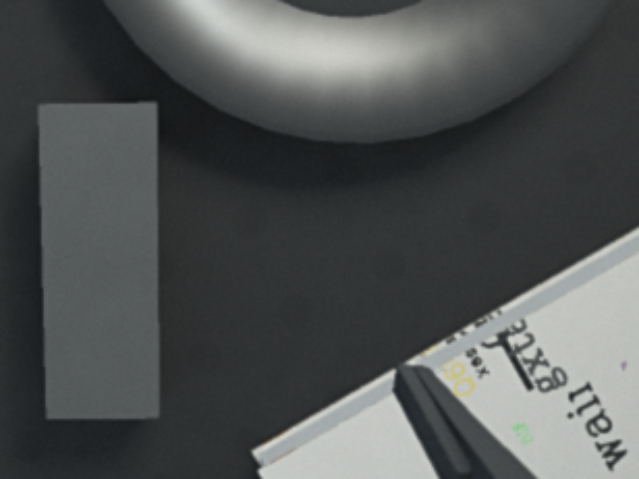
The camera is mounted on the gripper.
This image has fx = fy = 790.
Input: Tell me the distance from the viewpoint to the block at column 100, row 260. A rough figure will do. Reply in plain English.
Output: The camera is separated from the block at column 100, row 260 by 22 centimetres.
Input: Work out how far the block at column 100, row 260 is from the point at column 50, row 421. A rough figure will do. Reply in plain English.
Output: The 3D distance between the block at column 100, row 260 and the point at column 50, row 421 comes to 6 centimetres.
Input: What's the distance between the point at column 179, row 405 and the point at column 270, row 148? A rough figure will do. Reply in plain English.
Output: The distance separating the point at column 179, row 405 and the point at column 270, row 148 is roughly 9 centimetres.
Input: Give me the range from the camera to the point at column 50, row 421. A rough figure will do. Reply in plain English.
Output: The image puts the point at column 50, row 421 at a depth of 24 centimetres.
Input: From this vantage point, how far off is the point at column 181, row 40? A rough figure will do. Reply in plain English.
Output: The z-distance from the camera to the point at column 181, row 40 is 22 centimetres.
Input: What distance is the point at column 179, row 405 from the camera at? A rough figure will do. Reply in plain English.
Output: The point at column 179, row 405 is at a depth of 25 centimetres.
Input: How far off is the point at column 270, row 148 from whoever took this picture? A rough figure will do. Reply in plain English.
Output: From where the picture was taken, the point at column 270, row 148 is about 24 centimetres away.
